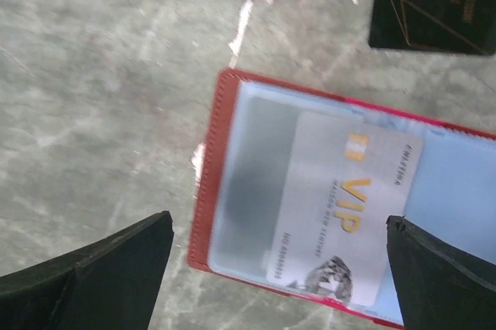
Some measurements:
1. Once the image is turned upside down by a half-turn rotation, is the black card at pixel (x=443, y=9) on the right or left of the silver-grey card at pixel (x=349, y=204)?
left
2. If you slide a card upward over the picture from the bottom, which of the silver-grey card at pixel (x=349, y=204) or the black card at pixel (x=443, y=9) disappears sooner?
the silver-grey card
3. In a sideways sweep starting at the far right edge of the camera view, does the gripper line up with the black card at pixel (x=443, y=9) after or before its current spot?
before
